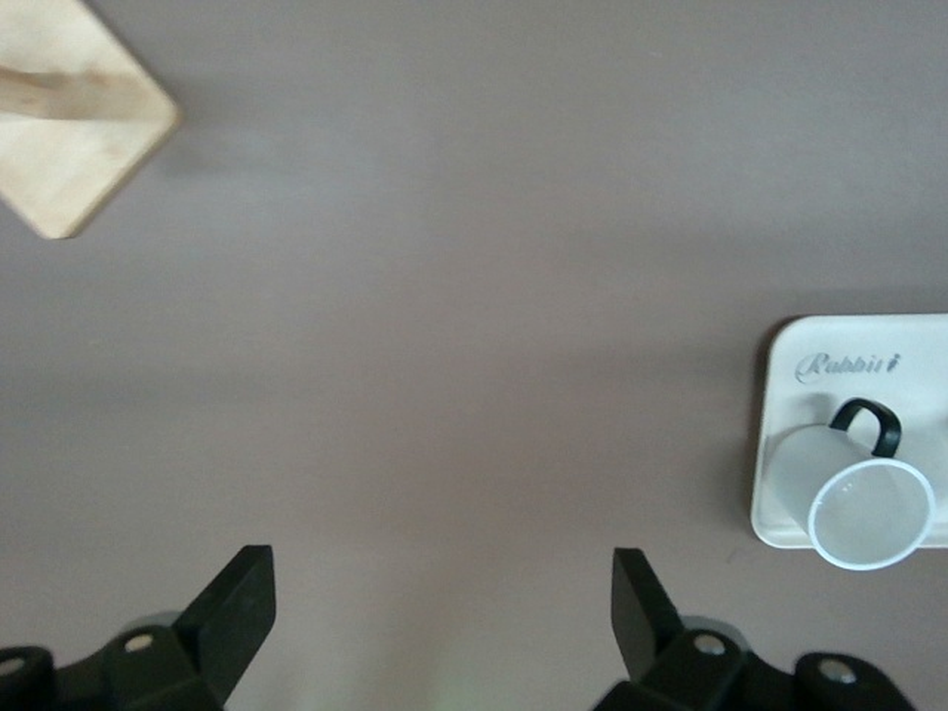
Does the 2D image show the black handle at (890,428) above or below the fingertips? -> above
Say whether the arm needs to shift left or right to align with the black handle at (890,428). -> right
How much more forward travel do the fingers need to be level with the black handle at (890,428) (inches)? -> 10.7 in
